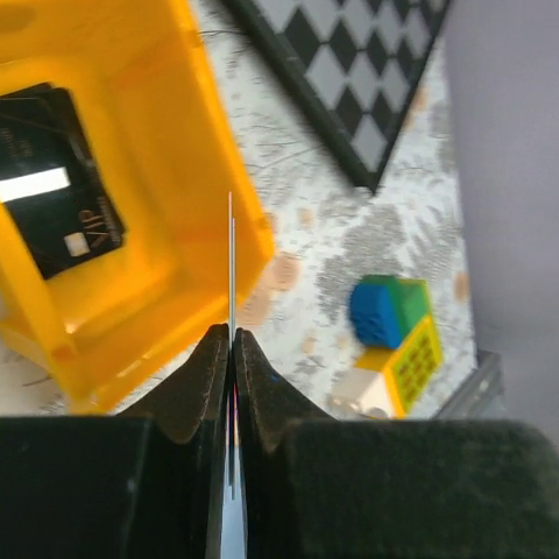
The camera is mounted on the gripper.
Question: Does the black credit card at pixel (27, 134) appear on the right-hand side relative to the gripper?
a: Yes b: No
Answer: b: No

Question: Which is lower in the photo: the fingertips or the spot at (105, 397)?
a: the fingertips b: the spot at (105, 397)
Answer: b: the spot at (105, 397)

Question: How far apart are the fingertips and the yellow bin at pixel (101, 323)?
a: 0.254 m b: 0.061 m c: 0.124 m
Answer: c: 0.124 m

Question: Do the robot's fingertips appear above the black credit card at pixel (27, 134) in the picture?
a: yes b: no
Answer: b: no

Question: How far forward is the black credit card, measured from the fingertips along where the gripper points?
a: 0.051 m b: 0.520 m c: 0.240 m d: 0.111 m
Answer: d: 0.111 m

